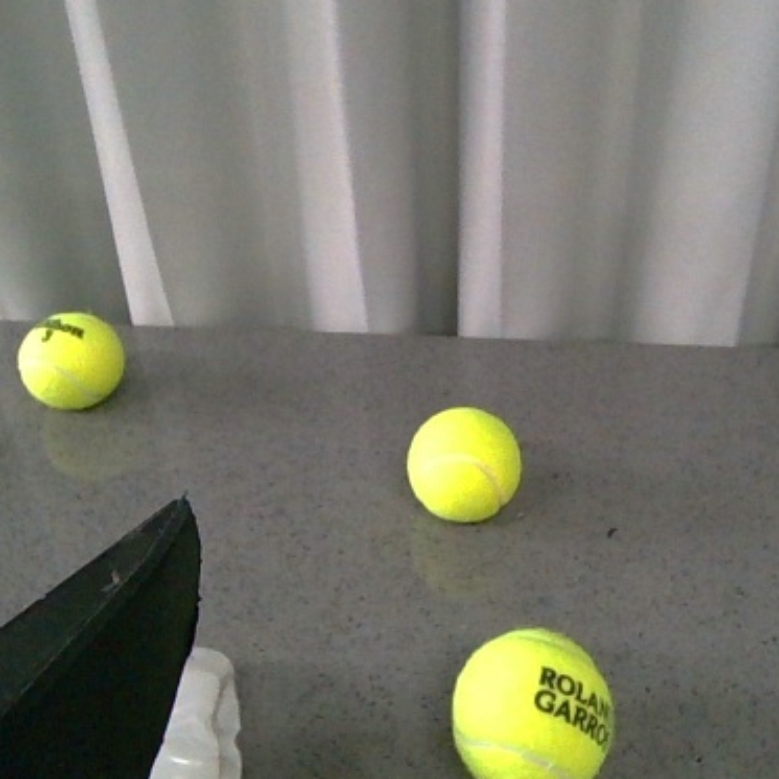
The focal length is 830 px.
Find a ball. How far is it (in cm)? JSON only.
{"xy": [535, 723], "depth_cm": 32.9}
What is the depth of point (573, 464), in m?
0.560
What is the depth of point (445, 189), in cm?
67.2
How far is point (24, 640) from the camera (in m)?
0.073
